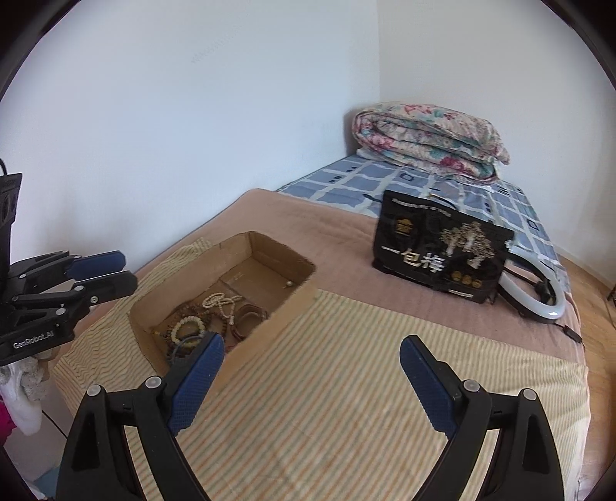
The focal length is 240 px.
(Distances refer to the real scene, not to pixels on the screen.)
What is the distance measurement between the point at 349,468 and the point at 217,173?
662mm

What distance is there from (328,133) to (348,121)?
19.5cm

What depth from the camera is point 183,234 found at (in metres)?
0.54

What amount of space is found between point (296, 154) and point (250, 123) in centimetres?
25.7

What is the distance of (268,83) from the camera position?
0.55m

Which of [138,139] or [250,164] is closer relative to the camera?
[138,139]

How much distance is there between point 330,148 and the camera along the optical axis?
3.175ft

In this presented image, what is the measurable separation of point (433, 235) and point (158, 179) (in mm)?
562

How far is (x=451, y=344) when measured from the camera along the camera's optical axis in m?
0.29

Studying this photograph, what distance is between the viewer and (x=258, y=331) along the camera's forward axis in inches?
10.50

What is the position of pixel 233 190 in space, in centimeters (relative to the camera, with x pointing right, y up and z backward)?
(-21.7, 22.0, -63.3)

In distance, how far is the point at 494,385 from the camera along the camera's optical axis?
224 mm

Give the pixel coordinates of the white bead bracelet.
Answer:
(187,326)

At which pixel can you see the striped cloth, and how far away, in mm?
(347, 385), 262 mm

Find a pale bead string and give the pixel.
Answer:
[221, 303]

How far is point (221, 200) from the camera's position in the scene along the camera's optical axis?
0.61 m

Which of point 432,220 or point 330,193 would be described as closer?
point 432,220

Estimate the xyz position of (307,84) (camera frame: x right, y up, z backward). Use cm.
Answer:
(-0.8, 67.1, -67.7)

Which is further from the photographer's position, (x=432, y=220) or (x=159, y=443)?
(x=432, y=220)

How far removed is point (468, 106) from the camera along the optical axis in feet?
2.99
